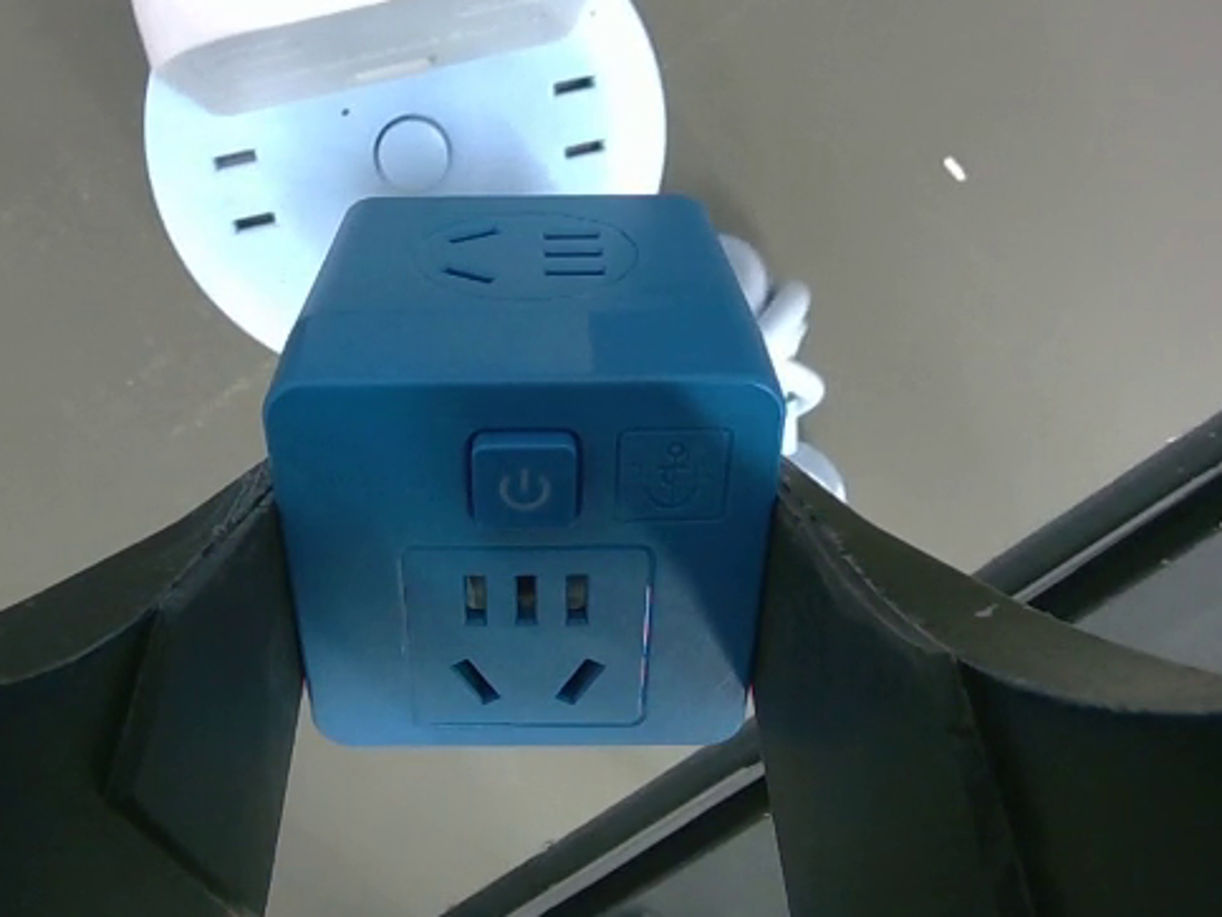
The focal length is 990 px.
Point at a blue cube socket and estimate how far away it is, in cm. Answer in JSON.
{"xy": [526, 397], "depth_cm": 10.9}
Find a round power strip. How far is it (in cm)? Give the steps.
Location: (561, 114)
Edge pixels: (165, 221), (662, 105)
Size in the image = √((662 − 165)² + (221 − 105)²) = 510 px
Physical size ≈ 9.9 cm
Depth = focal length × physical size ÷ size in the image = 990 × 9.9 ÷ 510 = 19.2 cm
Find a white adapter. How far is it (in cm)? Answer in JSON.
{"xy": [415, 26], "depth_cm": 14.6}
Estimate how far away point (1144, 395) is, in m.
0.279
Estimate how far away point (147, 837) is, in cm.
8.1
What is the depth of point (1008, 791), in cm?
6.2
